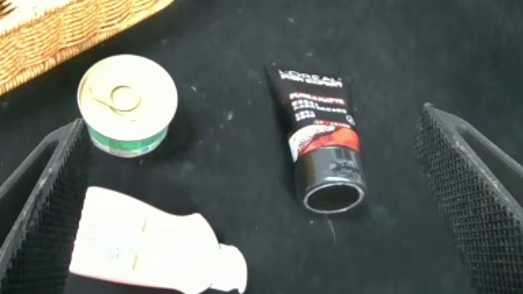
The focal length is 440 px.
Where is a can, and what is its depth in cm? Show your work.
Pixel: (127, 91)
Edges: (127, 55), (127, 157)
Apparent size = 157 - 55 = 102 px
Real size ≈ 7.1 cm
Distance from the camera = focal length * real size / apparent size = 440 * 7.1 / 102 = 30.6 cm
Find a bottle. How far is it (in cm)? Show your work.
Pixel: (142, 247)
Edges: (155, 286), (171, 215)
Apparent size = sqrt((171 - 155)^2 + (286 - 215)^2) = 73 px
Real size ≈ 4.4 cm
Distance from the camera = focal length * real size / apparent size = 440 * 4.4 / 73 = 26.5 cm
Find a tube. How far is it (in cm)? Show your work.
Pixel: (312, 95)
Edges: (288, 144), (354, 127)
Apparent size = sqrt((354 - 288)^2 + (144 - 127)^2) = 68 px
Real size ≈ 4.9 cm
Distance from the camera = focal length * real size / apparent size = 440 * 4.9 / 68 = 31.7 cm
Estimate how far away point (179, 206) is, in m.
0.31
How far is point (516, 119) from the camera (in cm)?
40.6
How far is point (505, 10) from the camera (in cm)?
46.7
